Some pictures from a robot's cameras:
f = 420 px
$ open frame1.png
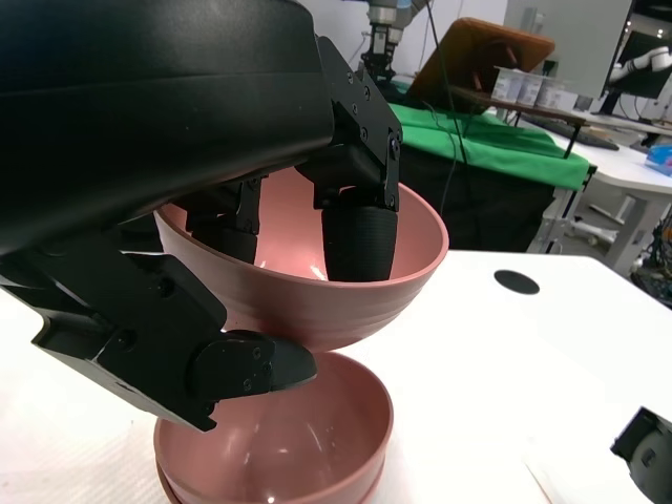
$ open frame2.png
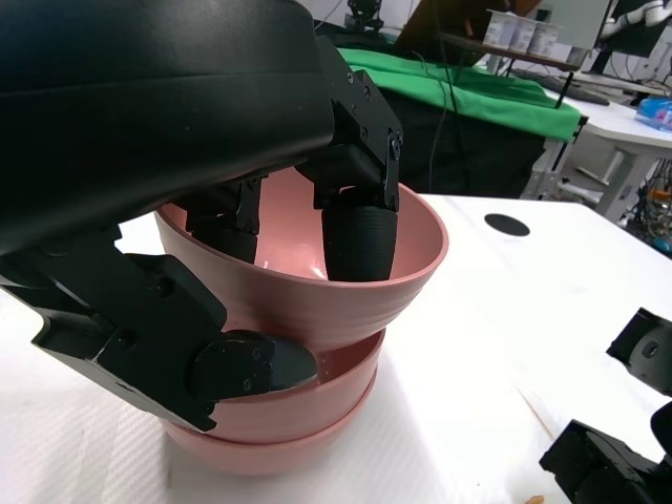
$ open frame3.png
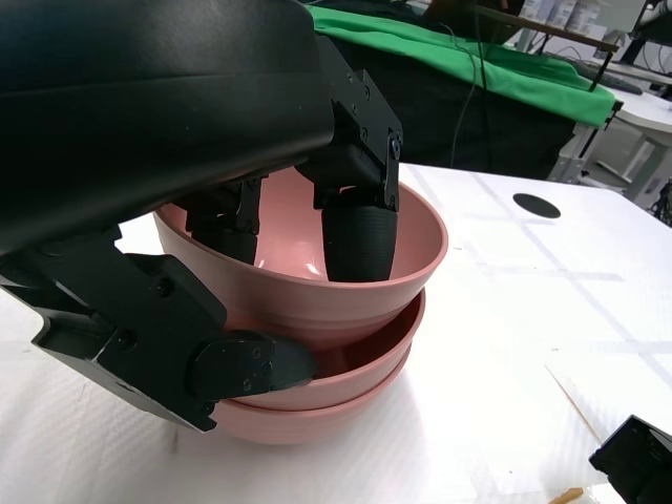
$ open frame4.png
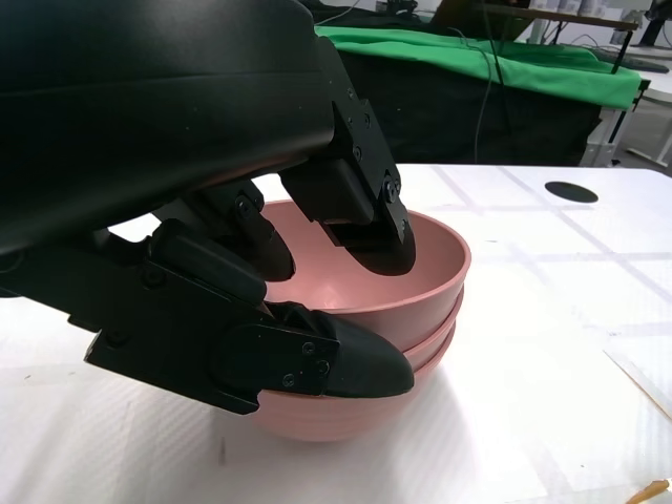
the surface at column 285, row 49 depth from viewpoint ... 8.0 cm
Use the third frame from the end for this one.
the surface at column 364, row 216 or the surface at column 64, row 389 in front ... the surface at column 364, row 216
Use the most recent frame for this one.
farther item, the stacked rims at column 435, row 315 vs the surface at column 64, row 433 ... the surface at column 64, row 433
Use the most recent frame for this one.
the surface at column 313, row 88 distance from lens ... 8.5 cm
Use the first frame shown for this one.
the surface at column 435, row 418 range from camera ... 31.6 cm
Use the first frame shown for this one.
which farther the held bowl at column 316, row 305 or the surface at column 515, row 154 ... the surface at column 515, row 154
